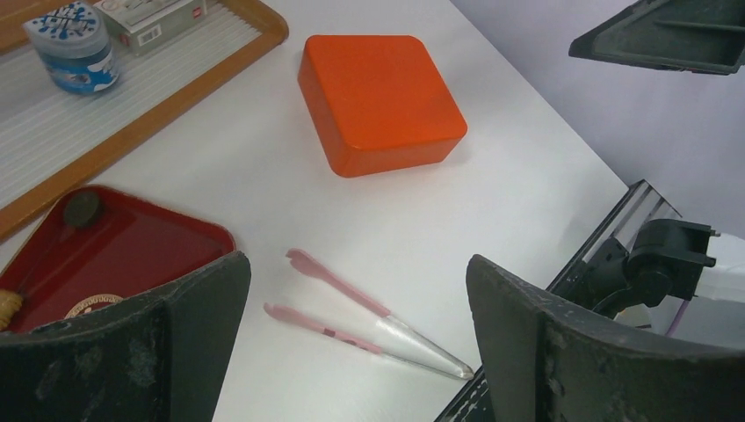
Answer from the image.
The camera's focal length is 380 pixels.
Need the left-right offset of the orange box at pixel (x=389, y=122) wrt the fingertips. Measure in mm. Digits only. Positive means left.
-25
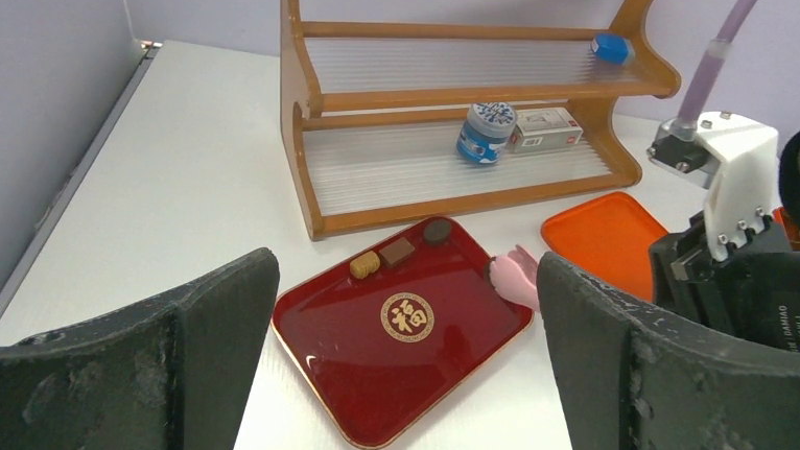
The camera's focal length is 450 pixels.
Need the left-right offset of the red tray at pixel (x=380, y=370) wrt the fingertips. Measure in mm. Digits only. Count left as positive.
+35
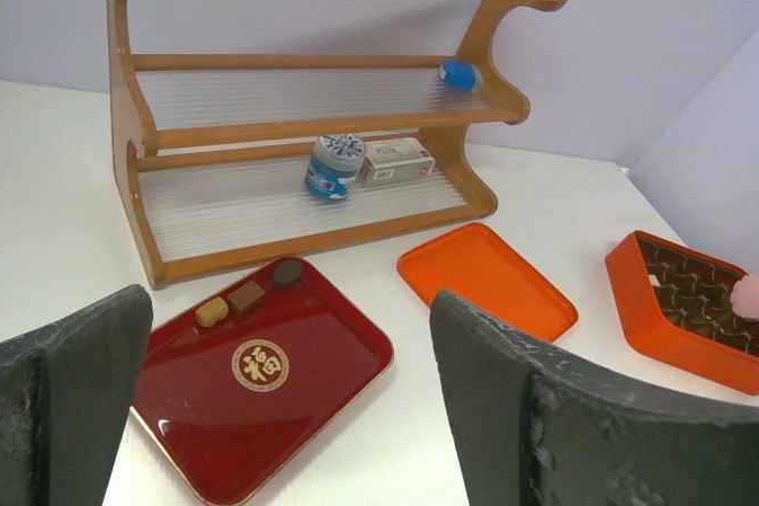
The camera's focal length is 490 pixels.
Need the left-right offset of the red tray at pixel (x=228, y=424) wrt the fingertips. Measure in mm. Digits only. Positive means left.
+65
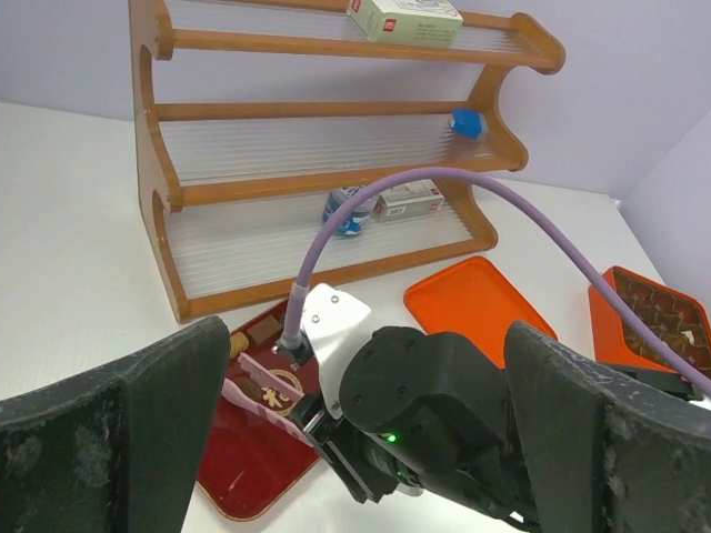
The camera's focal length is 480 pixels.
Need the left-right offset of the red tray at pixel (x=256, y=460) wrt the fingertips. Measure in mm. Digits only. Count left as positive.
+122
